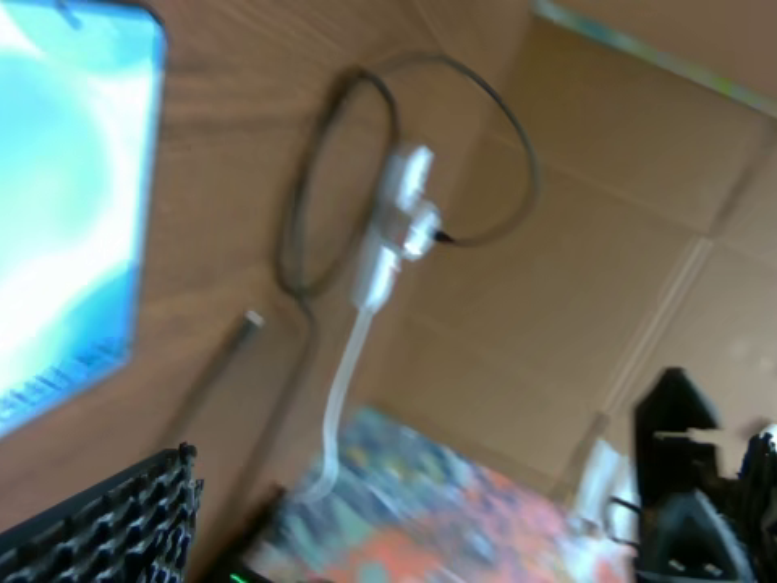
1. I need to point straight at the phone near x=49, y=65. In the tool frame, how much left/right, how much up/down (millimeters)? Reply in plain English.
The in-plane displacement from the gripper axis to the phone near x=49, y=65 amounts to 119 millimeters left and 65 millimeters up.
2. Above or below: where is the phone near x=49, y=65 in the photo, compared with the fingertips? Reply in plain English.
In the photo, the phone near x=49, y=65 is above the fingertips.
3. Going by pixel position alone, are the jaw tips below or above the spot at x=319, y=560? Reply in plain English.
The jaw tips appear above the spot at x=319, y=560 in the image.
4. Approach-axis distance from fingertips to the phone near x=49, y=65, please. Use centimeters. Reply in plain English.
The approach-axis offset between the TCP and the phone near x=49, y=65 is 9.8 centimeters.
